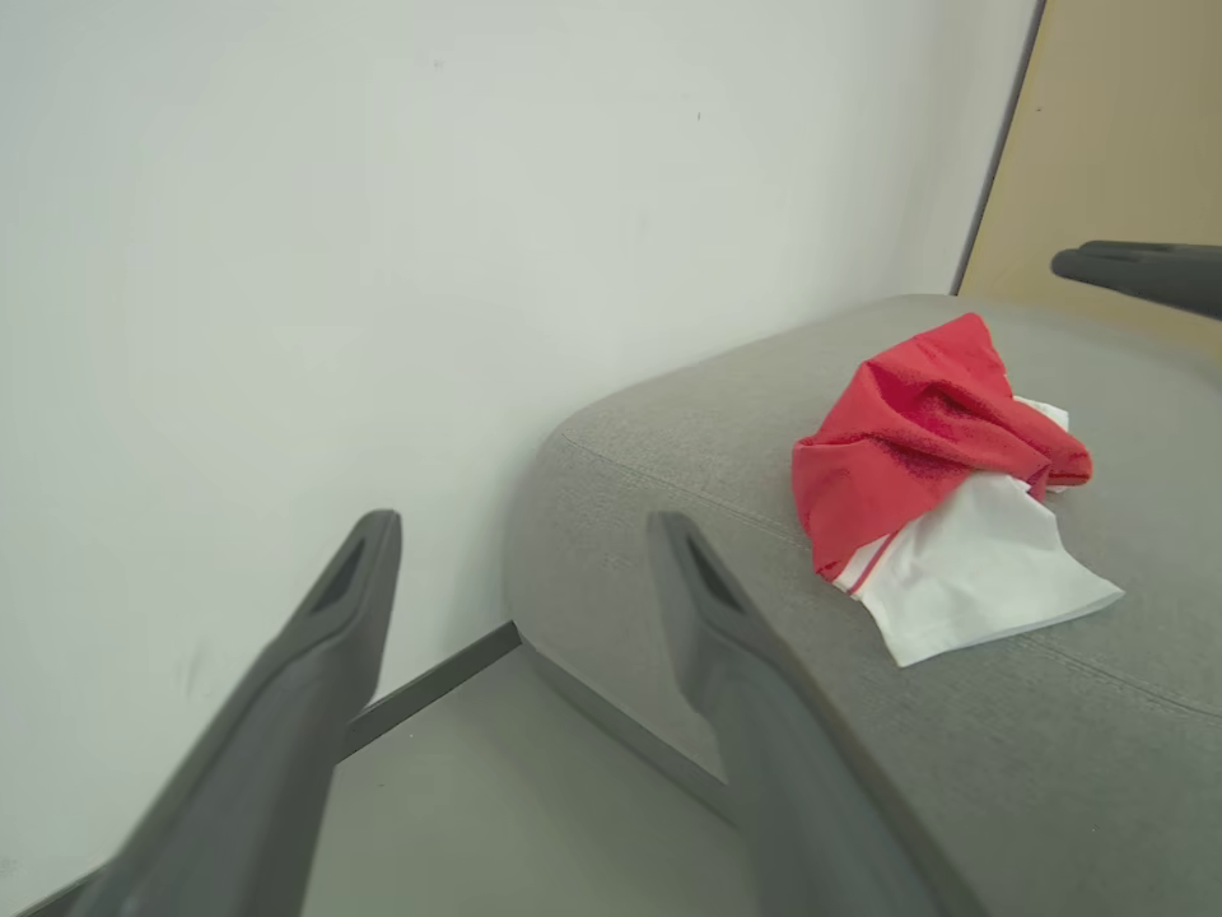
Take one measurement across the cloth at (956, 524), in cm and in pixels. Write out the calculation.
Physical size ≈ 18.4 cm
Edge pixels: (898, 346), (993, 638)
Apparent size = sqrt((993 - 898)^2 + (638 - 346)^2) = 307 px
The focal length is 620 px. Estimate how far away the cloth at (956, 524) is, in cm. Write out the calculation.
Depth = focal length * physical size / apparent size = 620 * 18.4 / 307 = 37.2 cm
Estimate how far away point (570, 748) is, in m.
0.637
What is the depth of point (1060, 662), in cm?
32.6
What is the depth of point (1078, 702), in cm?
31.8
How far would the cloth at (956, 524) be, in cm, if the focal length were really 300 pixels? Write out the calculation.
Depth = focal length * physical size / apparent size = 300 * 18.4 / 307 = 18.0 cm
